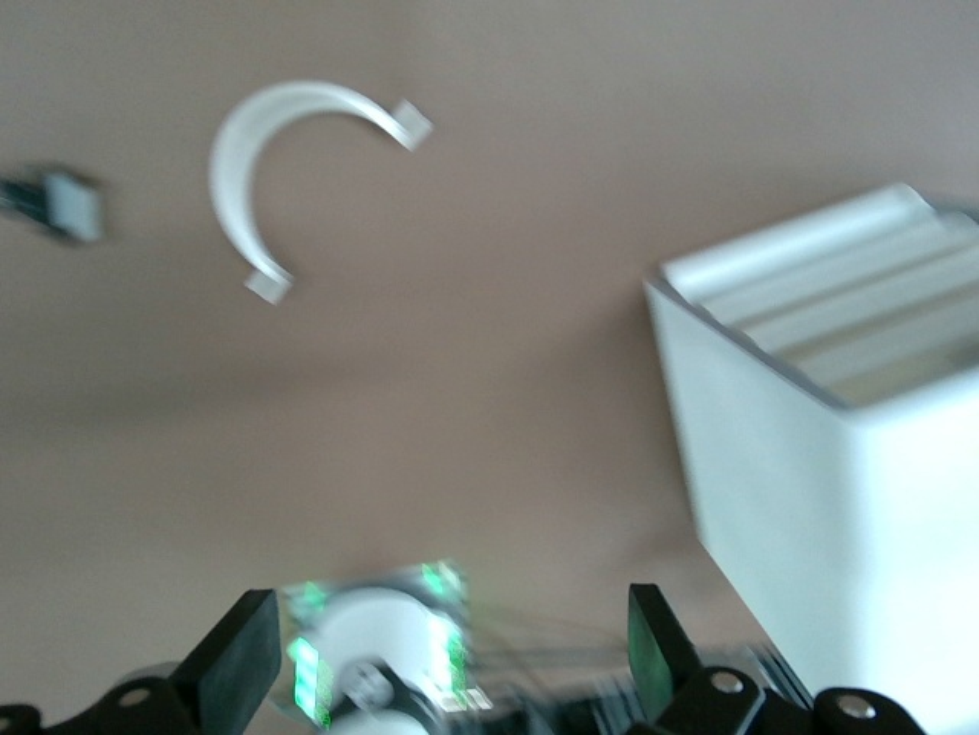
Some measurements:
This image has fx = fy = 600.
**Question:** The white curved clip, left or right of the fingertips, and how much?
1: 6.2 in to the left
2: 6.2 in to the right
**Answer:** 1: 6.2 in to the left

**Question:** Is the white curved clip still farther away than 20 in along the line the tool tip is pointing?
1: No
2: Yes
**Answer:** 1: No

